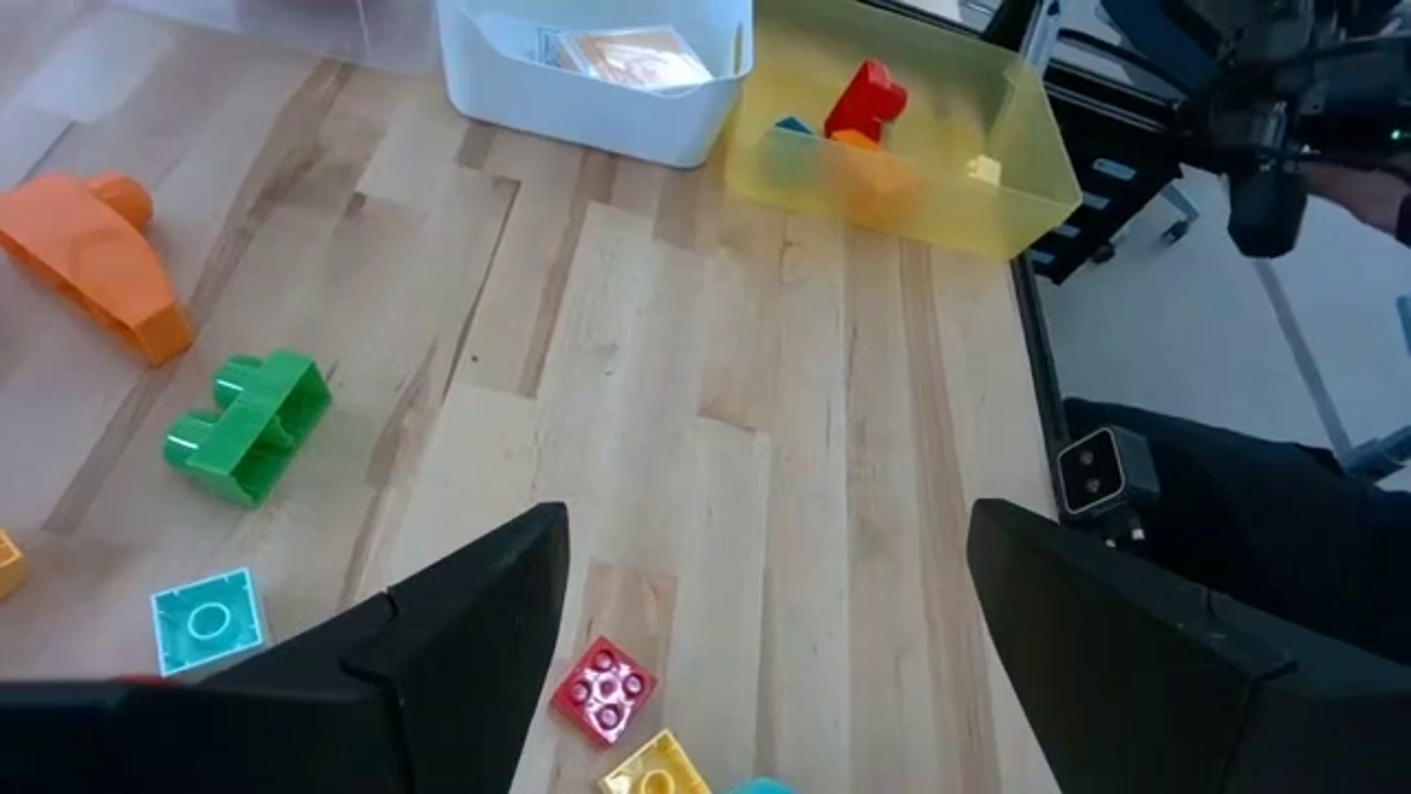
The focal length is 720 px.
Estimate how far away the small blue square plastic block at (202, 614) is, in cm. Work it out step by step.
True size: about 3.0 cm
Edge pixels: (194, 584), (216, 660)
Apparent size = sqrt((216 - 194)^2 + (660 - 584)^2) = 79 px
Depth = focal length * true size / apparent size = 720 * 3.0 / 79 = 27.3 cm
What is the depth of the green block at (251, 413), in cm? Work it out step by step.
True size: about 6.5 cm
Edge pixels: (203, 484), (292, 353)
Apparent size = sqrt((292 - 203)^2 + (484 - 353)^2) = 158 px
Depth = focal length * true size / apparent size = 720 * 6.5 / 158 = 29.6 cm
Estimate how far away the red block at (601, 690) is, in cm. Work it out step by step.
True size: about 3.0 cm
Edge pixels: (574, 669), (631, 714)
Apparent size = sqrt((631 - 574)^2 + (714 - 669)^2) = 73 px
Depth = focal length * true size / apparent size = 720 * 3.0 / 73 = 29.6 cm
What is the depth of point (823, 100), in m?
0.60
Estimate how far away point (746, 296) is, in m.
0.46
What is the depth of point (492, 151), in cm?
45.9
